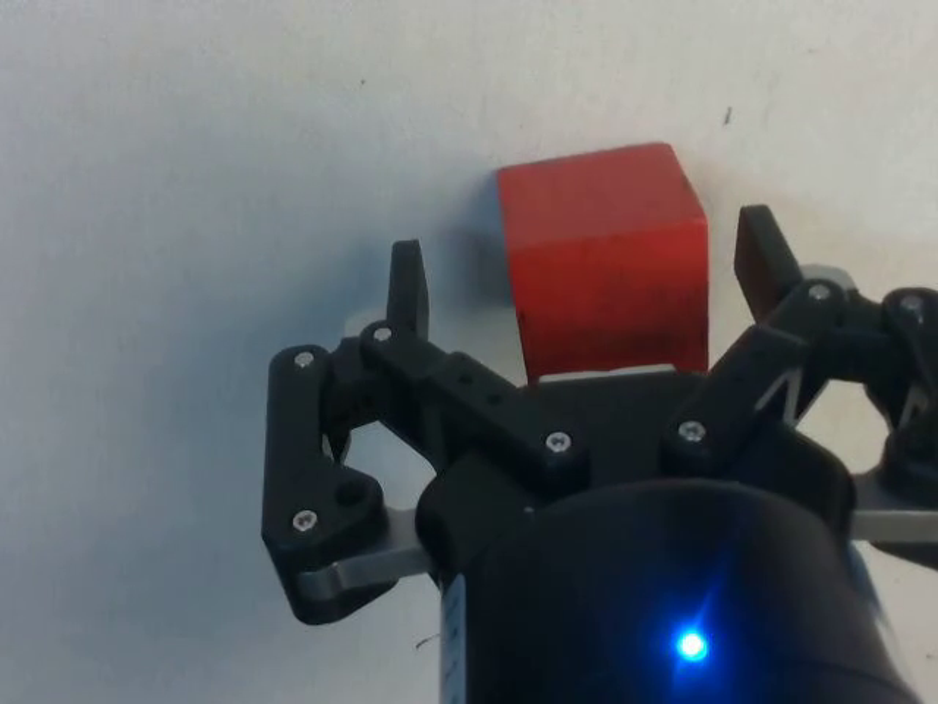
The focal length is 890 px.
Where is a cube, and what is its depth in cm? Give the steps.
Pixel: (604, 261)
Edges: (507, 276), (708, 253)
Apparent size = √((708 - 507)² + (276 - 253)²) = 202 px
Physical size ≈ 4.9 cm
Distance from the camera = focal length × physical size / apparent size = 890 × 4.9 / 202 = 21.6 cm
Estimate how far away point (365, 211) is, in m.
0.27
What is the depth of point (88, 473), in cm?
33.2
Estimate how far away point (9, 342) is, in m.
0.30
